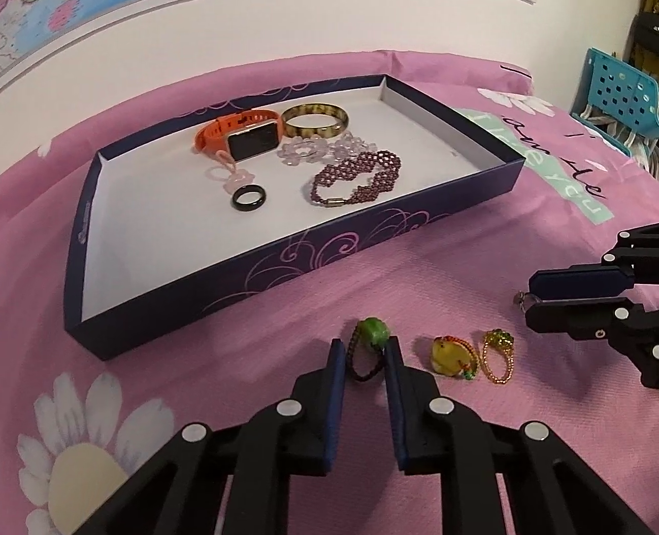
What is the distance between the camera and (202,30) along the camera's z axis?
236 millimetres

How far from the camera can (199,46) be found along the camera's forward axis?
0.818 feet

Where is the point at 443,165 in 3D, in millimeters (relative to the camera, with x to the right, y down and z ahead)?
(88, -81, 224)

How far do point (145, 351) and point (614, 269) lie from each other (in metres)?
0.235

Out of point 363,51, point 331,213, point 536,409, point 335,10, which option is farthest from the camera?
point 363,51

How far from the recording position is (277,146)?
0.755ft

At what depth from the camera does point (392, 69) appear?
343mm

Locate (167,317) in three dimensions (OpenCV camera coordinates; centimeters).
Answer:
(-7.4, 2.2, 12.7)

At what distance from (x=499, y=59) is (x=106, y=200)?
2.016 feet

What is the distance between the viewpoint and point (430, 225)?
181 mm

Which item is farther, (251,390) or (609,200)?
(609,200)

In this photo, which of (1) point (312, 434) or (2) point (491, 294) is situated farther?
(2) point (491, 294)

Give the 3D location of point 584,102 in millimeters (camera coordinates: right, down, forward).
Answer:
(696, -471, 559)

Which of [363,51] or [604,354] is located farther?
[363,51]

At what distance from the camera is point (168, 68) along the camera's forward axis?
0.821 ft

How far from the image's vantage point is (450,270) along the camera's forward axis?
0.523 ft

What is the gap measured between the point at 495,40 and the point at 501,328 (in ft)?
1.719

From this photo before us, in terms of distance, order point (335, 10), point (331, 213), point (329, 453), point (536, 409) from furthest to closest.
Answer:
point (335, 10), point (331, 213), point (536, 409), point (329, 453)

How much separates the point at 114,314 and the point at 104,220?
11.6cm

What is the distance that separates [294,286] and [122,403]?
0.343 feet

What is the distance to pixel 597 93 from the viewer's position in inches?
19.46

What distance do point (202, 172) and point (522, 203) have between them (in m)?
0.242

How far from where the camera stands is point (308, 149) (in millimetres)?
224
